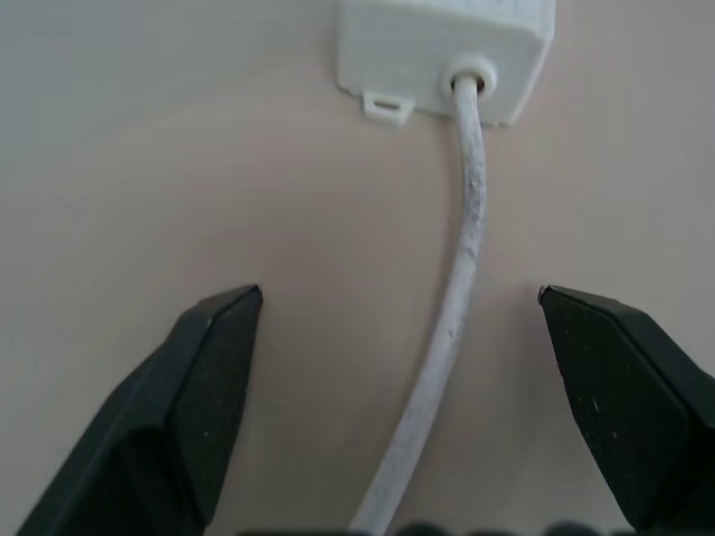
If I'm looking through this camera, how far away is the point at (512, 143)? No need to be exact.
Approx. 13 cm
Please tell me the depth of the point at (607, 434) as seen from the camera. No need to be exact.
Approx. 7 cm
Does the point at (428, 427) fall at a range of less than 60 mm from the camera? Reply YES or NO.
NO
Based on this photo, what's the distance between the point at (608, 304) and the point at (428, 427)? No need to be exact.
Approx. 4 cm
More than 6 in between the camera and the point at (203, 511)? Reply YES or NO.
NO
